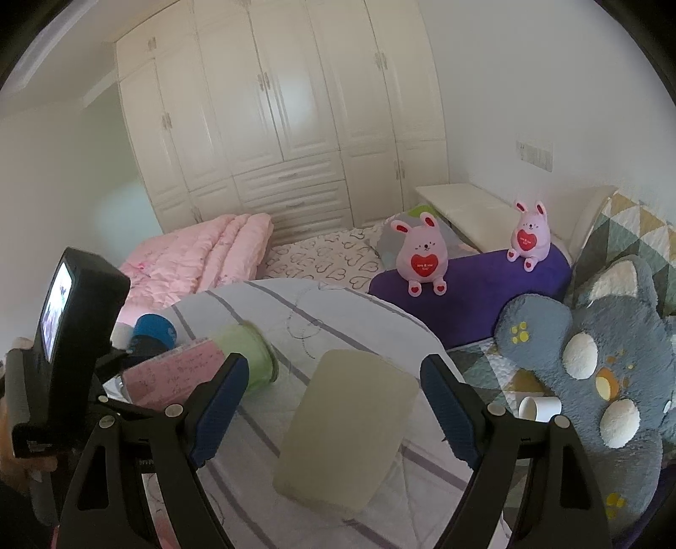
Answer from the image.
Pixel (430, 307) is further than pixel (260, 468) by how much? -> Approx. 354 millimeters.
Depth to pixel (252, 179), please. -> Approx. 1676 millimeters.
Based on this photo, what's the distance between pixel (430, 307) and pixel (252, 179)? -> Approx. 1616 millimeters.
